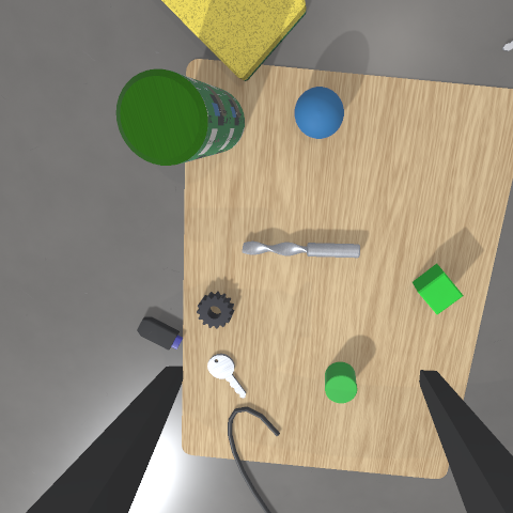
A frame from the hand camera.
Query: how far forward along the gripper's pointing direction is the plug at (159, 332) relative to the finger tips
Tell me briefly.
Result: Approximately 26.3 cm.
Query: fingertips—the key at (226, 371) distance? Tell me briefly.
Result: Around 31.9 cm, I'd say.
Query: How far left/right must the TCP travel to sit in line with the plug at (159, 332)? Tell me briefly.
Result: Best guess: 14.0 cm left.
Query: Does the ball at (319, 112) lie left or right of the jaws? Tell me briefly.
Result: Confirmed: right.
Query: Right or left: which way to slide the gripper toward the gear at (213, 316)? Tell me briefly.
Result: Left for the gear at (213, 316).
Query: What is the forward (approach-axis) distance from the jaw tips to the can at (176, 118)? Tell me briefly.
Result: About 13.4 cm, forward only.
